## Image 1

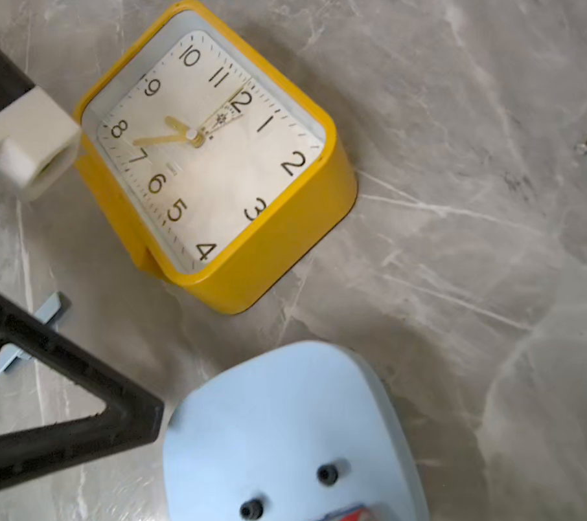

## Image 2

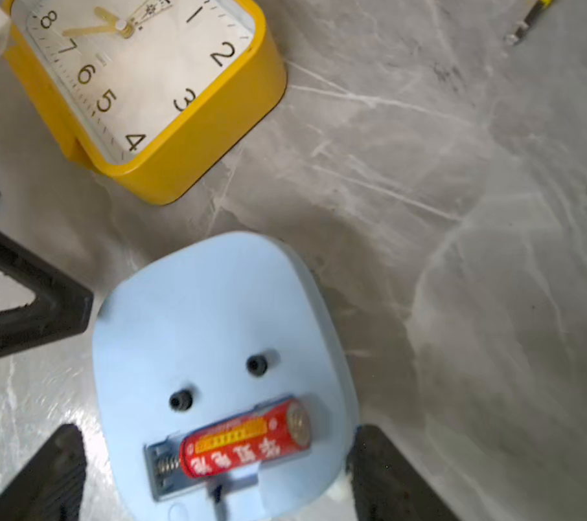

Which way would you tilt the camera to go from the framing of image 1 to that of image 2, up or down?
down
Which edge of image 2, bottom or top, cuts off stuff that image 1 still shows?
top
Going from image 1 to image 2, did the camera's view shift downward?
yes
